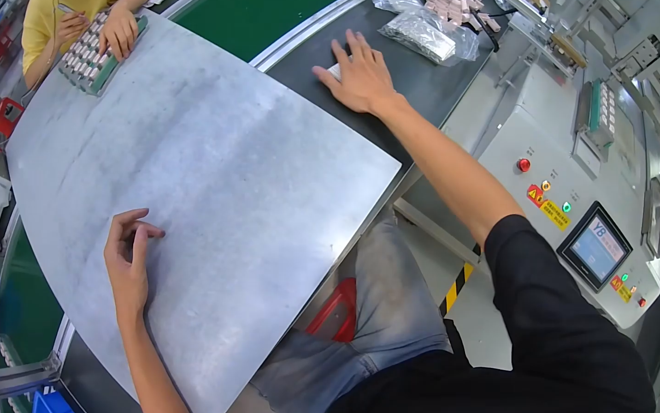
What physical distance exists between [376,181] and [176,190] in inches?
11.45

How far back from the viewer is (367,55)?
1.400 ft

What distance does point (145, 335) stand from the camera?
288 millimetres

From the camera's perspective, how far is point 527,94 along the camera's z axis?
422 millimetres

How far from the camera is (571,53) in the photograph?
0.35 m

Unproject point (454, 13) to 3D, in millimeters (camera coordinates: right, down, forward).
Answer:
(282, -456, 505)

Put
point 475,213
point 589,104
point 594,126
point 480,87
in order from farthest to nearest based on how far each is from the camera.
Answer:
point 480,87
point 589,104
point 594,126
point 475,213

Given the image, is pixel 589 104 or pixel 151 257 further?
pixel 589 104

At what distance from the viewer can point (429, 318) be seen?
1.777 feet

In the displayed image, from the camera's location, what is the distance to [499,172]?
0.45 m

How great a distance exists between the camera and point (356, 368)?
0.47 meters

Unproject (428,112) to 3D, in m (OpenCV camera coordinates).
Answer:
(0.188, -0.183, 0.503)

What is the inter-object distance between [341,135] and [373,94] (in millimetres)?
77

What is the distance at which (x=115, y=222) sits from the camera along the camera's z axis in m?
0.28

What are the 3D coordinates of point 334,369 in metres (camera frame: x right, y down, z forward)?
(0.000, 0.316, 0.485)

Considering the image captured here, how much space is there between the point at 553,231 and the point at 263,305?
0.54 metres

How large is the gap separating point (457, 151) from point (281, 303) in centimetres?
29.1

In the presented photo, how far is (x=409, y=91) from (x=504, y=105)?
11.35 inches

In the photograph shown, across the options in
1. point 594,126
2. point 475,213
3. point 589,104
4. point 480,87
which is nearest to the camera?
point 475,213

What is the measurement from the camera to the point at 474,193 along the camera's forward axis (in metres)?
0.30

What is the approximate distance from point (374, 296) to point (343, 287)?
1.328 feet

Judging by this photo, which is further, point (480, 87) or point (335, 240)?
point (480, 87)
